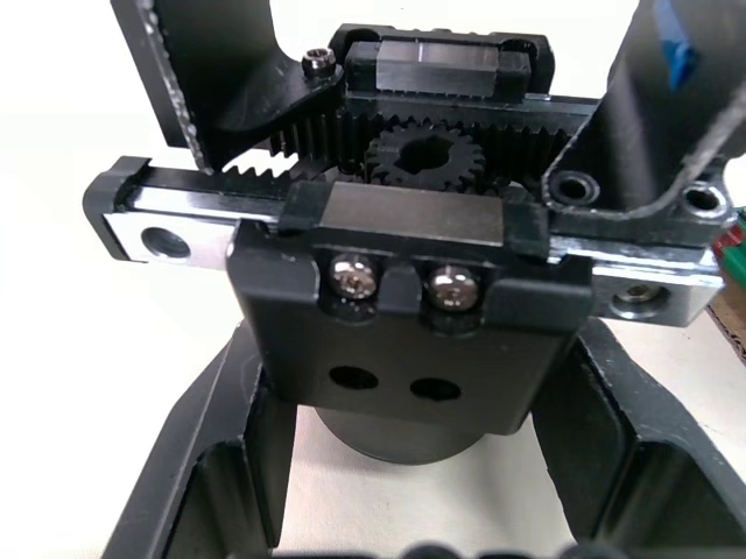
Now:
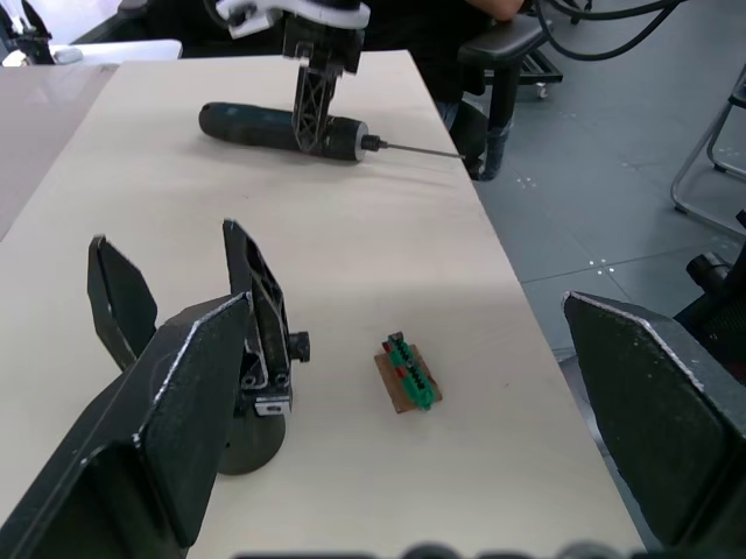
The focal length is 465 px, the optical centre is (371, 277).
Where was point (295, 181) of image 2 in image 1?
out of view
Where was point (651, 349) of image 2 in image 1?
on the gripper
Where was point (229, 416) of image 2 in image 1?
on the gripper
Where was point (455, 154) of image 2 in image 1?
out of view
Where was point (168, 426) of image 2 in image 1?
on the gripper
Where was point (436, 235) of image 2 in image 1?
out of view
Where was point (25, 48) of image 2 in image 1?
out of view
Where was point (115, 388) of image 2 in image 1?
on the gripper
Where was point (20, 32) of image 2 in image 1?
out of view
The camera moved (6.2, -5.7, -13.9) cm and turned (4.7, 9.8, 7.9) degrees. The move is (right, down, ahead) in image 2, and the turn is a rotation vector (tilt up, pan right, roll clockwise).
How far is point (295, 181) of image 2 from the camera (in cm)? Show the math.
Same point in image 1: out of view, so can't triangulate
Depth by eye ~ 41.5 cm
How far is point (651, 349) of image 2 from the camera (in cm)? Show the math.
Same point in image 1: it moves with the camera, so can't triangulate
Depth by eye ~ 7.2 cm
